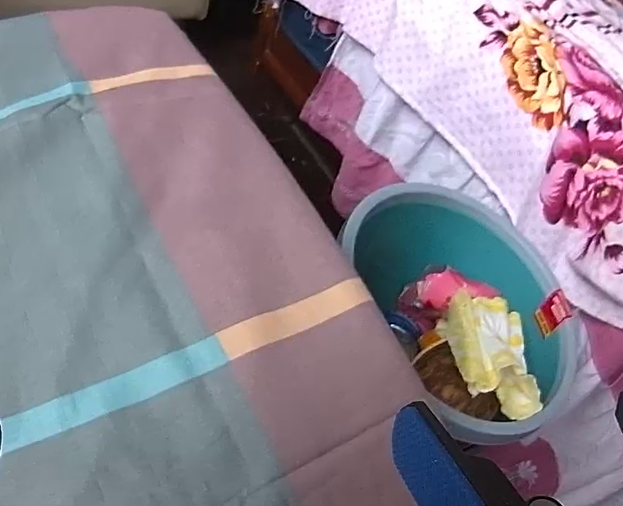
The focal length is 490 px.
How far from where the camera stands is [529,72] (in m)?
0.46

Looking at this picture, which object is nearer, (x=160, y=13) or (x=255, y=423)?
(x=255, y=423)

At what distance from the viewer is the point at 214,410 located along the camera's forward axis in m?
0.20

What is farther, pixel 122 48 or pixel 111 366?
pixel 122 48

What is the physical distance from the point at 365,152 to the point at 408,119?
8.8 cm

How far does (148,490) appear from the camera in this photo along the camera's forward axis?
172 millimetres

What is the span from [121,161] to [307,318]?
0.464 ft

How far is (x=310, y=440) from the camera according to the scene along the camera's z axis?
0.686 ft

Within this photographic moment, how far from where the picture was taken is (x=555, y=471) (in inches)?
19.71

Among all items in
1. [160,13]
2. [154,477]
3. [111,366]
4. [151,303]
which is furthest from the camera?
[160,13]

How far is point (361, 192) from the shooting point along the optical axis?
0.71 metres

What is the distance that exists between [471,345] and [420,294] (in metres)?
0.11

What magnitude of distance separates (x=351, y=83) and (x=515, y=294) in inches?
15.70

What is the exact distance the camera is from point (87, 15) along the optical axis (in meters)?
0.36

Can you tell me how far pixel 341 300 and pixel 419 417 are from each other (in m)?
0.15

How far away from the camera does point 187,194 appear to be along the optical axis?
0.27 meters

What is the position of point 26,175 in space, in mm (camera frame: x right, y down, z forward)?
(-160, -47, 243)

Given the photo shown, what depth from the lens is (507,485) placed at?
0.08 metres

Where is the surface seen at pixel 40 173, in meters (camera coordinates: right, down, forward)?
(-0.152, -0.048, 0.246)

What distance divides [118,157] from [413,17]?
0.43 meters

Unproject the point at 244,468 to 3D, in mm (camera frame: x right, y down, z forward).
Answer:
(-25, 91, 192)

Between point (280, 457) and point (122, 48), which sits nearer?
point (280, 457)

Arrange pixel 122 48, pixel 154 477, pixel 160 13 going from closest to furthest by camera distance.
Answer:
1. pixel 154 477
2. pixel 122 48
3. pixel 160 13
